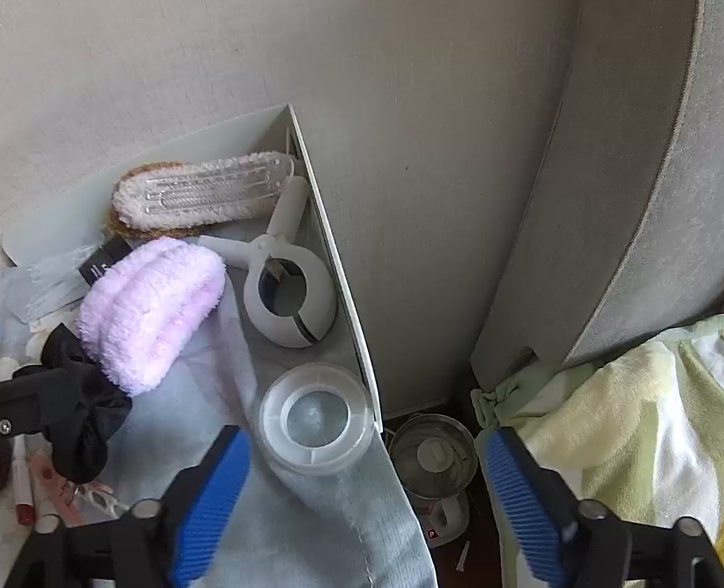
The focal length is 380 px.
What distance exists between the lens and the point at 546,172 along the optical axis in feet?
0.82

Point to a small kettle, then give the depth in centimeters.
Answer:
(434, 467), 47.9 centimeters

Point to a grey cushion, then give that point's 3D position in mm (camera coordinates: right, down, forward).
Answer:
(643, 148), at (155, -86, 156)

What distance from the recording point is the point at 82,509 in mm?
113

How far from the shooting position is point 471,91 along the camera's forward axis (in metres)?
0.22

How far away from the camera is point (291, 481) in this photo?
0.12 meters

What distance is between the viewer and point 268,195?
0.18 m

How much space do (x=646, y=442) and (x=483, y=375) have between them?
0.29m

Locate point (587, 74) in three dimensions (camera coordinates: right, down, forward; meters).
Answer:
(0.137, -0.141, 0.174)

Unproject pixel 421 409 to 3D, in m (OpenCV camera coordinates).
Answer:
(0.100, 0.191, 0.603)

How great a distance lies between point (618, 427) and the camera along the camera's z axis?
21.5 cm

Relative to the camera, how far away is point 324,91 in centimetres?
20.7

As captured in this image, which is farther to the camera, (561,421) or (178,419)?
(561,421)

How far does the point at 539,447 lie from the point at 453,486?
26.1 centimetres

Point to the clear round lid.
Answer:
(316, 418)

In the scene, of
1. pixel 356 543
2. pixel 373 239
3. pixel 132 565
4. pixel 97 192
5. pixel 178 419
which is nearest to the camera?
pixel 132 565

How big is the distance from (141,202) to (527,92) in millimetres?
255

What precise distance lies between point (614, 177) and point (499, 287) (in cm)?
20.8

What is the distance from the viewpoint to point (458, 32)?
0.19 metres

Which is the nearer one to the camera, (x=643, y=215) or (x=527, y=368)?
(x=643, y=215)
